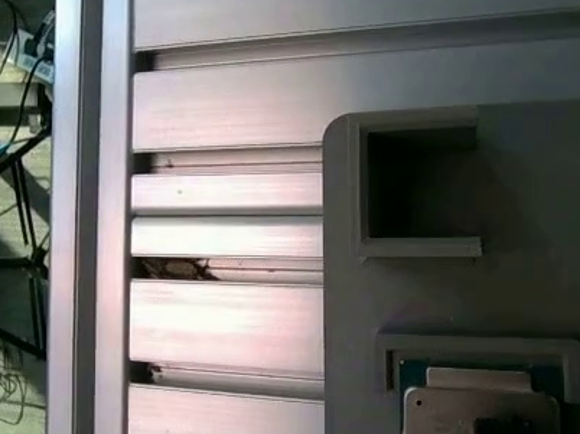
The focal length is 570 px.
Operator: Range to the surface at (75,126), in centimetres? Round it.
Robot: Looks like 25 cm.
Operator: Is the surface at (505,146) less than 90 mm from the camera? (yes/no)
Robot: No
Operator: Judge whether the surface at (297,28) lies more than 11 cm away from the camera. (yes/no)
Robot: Yes
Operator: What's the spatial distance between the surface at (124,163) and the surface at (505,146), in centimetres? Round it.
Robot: ~15 cm
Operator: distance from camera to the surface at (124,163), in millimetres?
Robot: It's about 245 mm away.
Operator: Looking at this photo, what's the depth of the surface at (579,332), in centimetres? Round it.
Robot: 19 cm from the camera.
